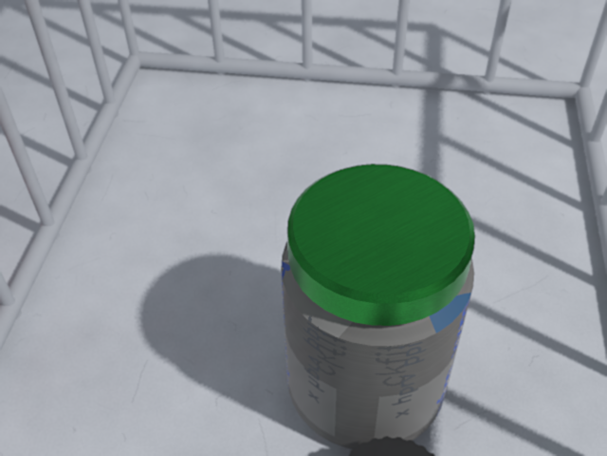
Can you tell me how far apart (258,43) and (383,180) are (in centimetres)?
25.5

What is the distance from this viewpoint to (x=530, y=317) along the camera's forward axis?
31.9cm

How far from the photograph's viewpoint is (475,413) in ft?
0.95

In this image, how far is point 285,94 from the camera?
429 millimetres

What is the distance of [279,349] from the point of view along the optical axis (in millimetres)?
310

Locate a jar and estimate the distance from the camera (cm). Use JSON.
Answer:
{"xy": [374, 300], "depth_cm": 20.8}

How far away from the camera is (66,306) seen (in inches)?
12.87

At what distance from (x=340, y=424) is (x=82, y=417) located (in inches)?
4.18

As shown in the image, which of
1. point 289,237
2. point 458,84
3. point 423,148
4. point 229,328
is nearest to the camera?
point 289,237

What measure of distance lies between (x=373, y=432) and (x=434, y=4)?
33.0cm

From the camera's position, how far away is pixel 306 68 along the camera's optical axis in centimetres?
42.9

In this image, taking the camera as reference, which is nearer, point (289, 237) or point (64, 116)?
point (289, 237)

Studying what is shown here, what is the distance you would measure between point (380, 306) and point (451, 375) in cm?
10.7

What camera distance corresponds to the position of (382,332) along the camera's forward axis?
0.718ft

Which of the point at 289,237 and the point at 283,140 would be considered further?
the point at 283,140

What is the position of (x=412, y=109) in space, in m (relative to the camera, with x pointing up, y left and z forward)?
(0.068, -0.063, 0.417)

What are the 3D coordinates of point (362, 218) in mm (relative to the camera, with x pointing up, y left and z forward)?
(3, -19, 227)

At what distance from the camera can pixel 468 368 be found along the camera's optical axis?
302 millimetres
